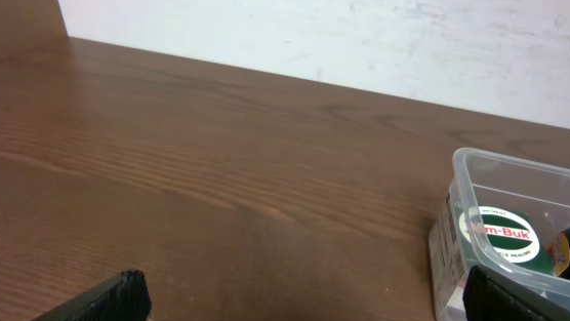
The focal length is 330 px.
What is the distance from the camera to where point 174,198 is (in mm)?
342

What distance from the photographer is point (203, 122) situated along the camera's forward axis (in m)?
0.462

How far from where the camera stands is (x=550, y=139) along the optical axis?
1.687 feet

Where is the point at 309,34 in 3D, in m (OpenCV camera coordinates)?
(0.041, -0.212, 0.562)

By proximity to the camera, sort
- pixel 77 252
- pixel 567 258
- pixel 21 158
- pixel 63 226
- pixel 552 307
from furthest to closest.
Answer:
pixel 21 158, pixel 63 226, pixel 77 252, pixel 567 258, pixel 552 307

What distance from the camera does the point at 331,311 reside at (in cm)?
25.8

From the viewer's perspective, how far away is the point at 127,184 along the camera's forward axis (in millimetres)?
353

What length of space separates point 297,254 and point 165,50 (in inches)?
19.96

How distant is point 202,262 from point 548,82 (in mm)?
588

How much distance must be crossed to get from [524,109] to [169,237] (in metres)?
0.590

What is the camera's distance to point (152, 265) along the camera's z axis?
278 millimetres

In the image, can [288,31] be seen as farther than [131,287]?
Yes

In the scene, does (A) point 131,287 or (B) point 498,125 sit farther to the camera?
(B) point 498,125

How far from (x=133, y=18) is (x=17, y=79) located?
0.699 feet

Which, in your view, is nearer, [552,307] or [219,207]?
[552,307]

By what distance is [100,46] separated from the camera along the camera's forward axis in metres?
0.646

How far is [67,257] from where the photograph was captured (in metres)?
0.277

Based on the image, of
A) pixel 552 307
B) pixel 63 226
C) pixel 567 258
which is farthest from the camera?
pixel 63 226

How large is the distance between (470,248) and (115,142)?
389 mm

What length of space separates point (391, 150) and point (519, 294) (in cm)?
39.0

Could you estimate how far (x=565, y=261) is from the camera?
9.33 inches

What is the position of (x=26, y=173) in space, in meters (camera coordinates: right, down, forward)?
(-0.268, 0.014, 0.353)

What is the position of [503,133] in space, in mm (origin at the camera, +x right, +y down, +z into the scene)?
(351, -43, 516)
